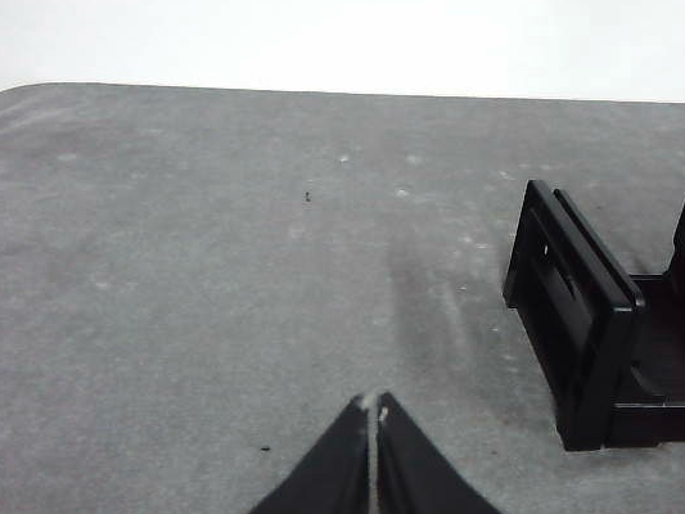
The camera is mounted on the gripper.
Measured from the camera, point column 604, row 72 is 684 millimeters away.
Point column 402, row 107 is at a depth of 675 millimeters.
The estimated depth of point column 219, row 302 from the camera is 350 millimeters.
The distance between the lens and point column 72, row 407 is 278 millimeters.
